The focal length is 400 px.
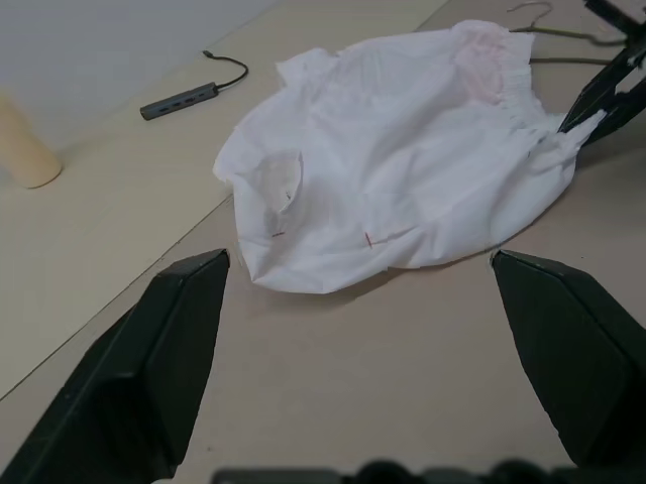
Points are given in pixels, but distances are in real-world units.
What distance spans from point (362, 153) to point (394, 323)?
175 millimetres

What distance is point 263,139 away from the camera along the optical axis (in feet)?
1.386

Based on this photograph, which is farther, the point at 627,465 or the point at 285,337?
the point at 285,337

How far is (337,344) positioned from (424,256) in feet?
0.286

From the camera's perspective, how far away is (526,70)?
1.309 feet

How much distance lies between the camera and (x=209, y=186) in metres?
0.429

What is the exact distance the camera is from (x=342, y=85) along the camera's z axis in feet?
1.441

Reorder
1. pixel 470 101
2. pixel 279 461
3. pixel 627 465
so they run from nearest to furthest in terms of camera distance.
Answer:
pixel 627 465
pixel 279 461
pixel 470 101

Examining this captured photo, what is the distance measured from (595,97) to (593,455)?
0.318 meters

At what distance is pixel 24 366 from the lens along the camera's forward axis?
32.0 cm

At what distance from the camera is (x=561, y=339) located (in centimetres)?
7.5

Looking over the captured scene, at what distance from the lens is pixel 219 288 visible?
0.094 meters

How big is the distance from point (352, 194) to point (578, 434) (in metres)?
0.275

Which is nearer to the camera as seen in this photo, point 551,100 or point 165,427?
point 165,427

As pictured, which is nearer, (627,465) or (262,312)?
(627,465)

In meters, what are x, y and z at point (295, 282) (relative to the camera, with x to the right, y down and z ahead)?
(-0.017, 0.029, 0.287)

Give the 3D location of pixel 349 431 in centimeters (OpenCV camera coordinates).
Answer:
(1.7, 10.3, 21.4)

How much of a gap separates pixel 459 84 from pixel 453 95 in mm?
17

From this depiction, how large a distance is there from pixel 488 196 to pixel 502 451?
0.180m

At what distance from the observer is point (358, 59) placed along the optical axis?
0.451 metres

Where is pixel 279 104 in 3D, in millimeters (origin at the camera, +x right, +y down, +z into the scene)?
(-44, -153, 436)

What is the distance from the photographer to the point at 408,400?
0.217 m

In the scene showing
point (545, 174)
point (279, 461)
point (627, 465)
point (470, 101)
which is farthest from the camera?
point (470, 101)
